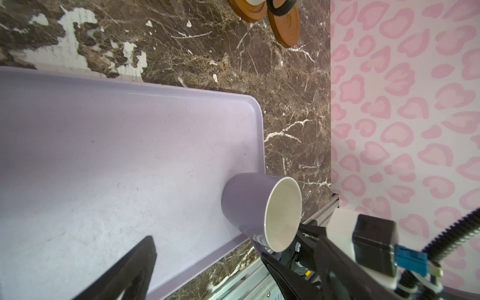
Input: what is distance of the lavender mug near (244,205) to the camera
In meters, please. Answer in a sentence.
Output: The distance between the lens and the lavender mug near (244,205) is 0.22 m.
